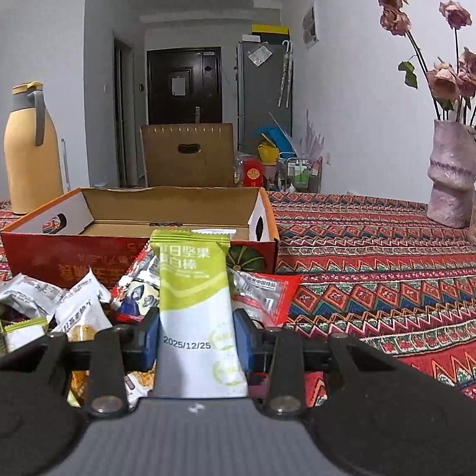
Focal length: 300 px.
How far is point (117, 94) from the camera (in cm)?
338.3
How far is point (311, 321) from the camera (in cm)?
27.1
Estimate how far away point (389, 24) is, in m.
0.401
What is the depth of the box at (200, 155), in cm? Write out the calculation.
True span ≈ 37.5 cm
Edges: (144, 157), (234, 154)
Apparent span = sqrt((234 - 144)^2 + (157 - 154)^2) = 90 px
Depth = focal length * true span / apparent span = 300 * 37.5 / 90 = 125.0 cm
